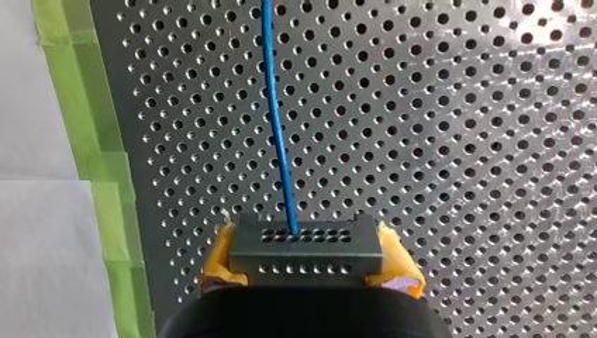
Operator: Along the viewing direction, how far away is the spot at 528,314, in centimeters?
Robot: 38.2
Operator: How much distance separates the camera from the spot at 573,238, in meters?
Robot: 0.357
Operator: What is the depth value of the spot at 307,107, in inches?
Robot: 13.7
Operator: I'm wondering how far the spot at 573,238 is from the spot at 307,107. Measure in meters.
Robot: 0.248
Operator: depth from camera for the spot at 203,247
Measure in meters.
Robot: 0.400
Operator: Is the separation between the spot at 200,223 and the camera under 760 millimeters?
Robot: yes
